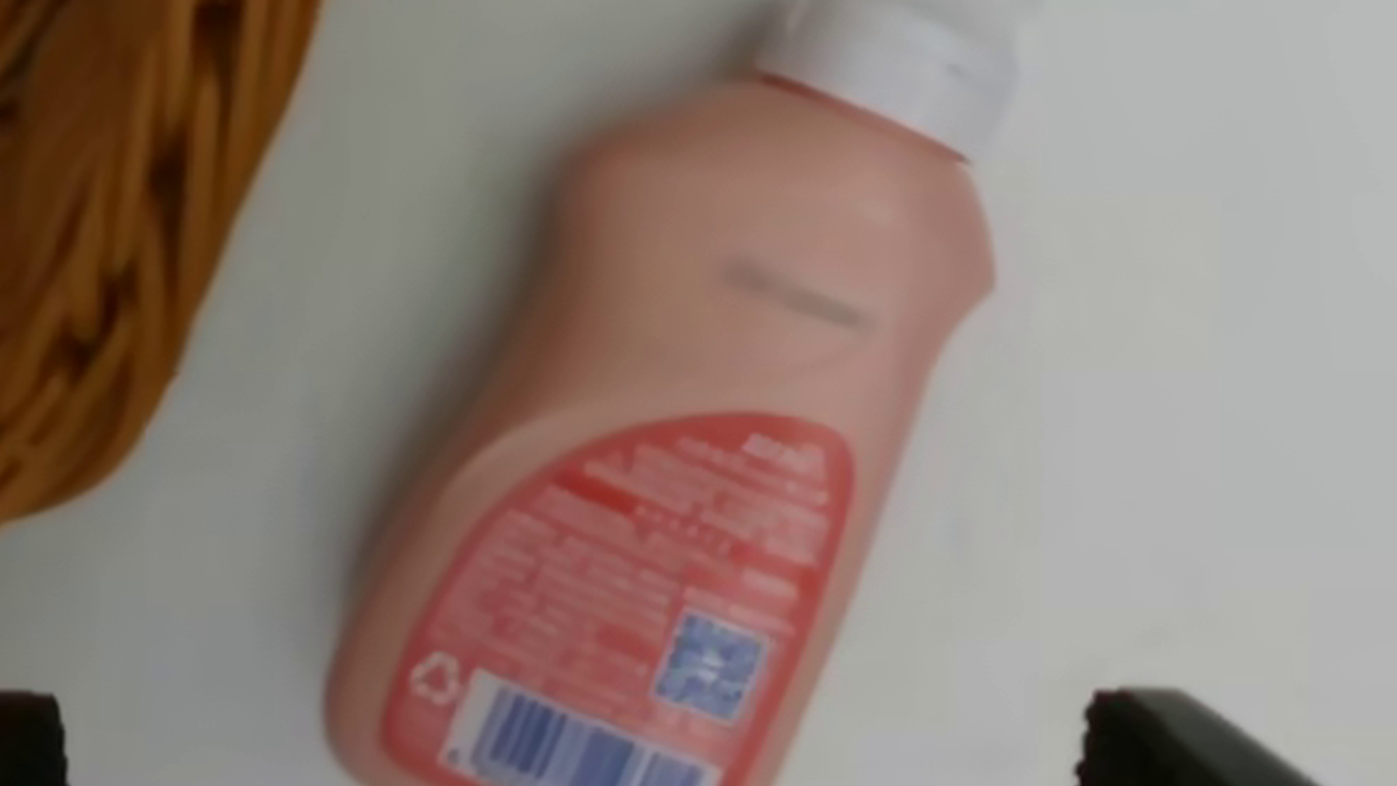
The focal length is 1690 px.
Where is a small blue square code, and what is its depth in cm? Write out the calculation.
Position in the image: (706, 653)
Endpoints: (667, 650), (753, 683)
Apparent span = sqrt((753 - 667)^2 + (683 - 650)^2) = 92 px
True span: about 1.0 cm
Distance = focal length * true span / apparent span = 1690 * 1.0 / 92 = 18.4 cm
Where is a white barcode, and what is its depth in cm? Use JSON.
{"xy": [586, 756], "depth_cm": 18.3}
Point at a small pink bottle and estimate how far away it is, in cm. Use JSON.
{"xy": [687, 499], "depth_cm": 18.0}
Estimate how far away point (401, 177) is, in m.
0.206
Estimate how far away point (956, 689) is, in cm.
21.4
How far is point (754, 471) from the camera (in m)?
0.179
